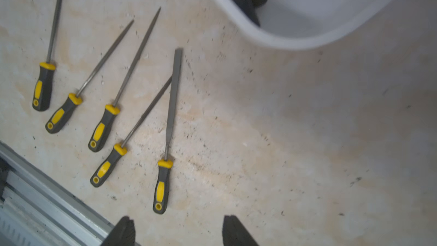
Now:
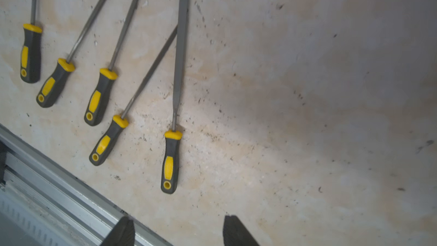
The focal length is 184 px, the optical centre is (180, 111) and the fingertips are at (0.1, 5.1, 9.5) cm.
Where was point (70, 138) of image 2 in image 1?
[72, 161]
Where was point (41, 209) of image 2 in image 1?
[38, 226]
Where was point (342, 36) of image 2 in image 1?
[296, 96]
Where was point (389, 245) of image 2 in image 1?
out of view
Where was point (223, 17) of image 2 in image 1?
[207, 74]
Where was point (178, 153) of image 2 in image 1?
[168, 178]
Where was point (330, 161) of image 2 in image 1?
[289, 190]
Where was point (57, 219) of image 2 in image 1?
[53, 236]
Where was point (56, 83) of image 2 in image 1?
[65, 113]
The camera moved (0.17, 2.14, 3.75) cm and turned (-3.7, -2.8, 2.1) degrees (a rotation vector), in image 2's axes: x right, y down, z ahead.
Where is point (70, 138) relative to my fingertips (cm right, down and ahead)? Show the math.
Match in image 1: (72, 161)
Lens distortion: small
Corrected for the turn = (72, 161) rotated by (3.7, 2.8, -2.1) degrees = (87, 151)
Shift in x = 87 - 70 = 17 px
Pixels from centre = 87 - 180 = -93 px
Depth = (focal length · move right - pixels from centre · move ahead) / shift = (184 · 0.17 - (-93) · 3.75) / 17 = (31.28 - (-348.75)) / 17 = 380.03 / 17 = 22.4 cm
Right of the camera ≈ -13.4 cm
Down from the camera ≈ 3.1 cm
Offset = (right, down, depth) - fingertips = (-13.4, 3.1, 22.4) - (0.1, 5.1, 9.5) = (-13.5, -2.0, 12.9) cm
Is that point where the fingertips would close? no
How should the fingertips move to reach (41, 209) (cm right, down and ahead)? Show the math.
Match in image 1: (38, 226)
Lens distortion: small
Corrected for the turn = (38, 226) rotated by (3.7, 2.8, -2.1) degrees = (60, 211)
Shift in x = 60 - 41 = 19 px
Pixels from centre = 60 - 180 = -120 px
Depth = (focal length · move right - pixels from centre · move ahead) / shift = (184 · 0.17 - (-120) · 3.75) / 19 = (31.28 - (-450)) / 19 = 481.28 / 19 = 25.3 cm
Right of the camera ≈ -19.2 cm
Down from the camera ≈ 12.6 cm
Offset = (right, down, depth) - fingertips = (-19.2, 12.6, 25.3) - (0.1, 5.1, 9.5) = (-19.3, 7.5, 15.8) cm
Is that point where the fingertips would close? no
